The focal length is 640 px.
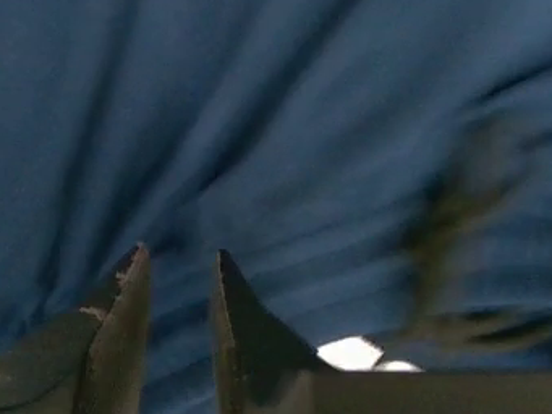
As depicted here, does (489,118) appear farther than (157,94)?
Yes

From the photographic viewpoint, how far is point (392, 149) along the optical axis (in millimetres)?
221

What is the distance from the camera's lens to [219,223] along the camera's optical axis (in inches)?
8.49

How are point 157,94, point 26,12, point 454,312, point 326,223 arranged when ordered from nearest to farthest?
point 26,12
point 157,94
point 326,223
point 454,312

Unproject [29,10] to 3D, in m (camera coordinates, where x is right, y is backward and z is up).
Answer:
(-0.069, -0.169, 0.055)

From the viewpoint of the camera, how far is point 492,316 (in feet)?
0.884

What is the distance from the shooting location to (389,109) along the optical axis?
0.702ft

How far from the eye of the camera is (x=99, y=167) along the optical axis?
197mm

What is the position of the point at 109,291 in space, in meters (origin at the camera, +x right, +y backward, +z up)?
(-0.031, -0.117, -0.016)

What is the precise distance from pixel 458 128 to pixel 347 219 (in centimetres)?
5.0

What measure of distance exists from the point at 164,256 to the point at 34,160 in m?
0.054

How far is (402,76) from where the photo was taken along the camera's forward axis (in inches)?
8.31

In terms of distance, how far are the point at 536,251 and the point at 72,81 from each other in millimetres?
190

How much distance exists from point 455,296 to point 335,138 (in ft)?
0.285

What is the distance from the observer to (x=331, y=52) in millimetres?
200

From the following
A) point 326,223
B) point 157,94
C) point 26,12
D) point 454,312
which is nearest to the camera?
point 26,12

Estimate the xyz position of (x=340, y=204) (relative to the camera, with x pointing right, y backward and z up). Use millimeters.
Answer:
(22, -225, 1)

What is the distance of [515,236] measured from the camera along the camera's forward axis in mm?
260

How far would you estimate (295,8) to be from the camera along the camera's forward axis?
0.625ft

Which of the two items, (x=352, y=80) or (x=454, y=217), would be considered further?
(x=454, y=217)

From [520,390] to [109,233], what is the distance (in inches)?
7.32

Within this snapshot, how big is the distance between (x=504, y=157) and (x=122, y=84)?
139mm
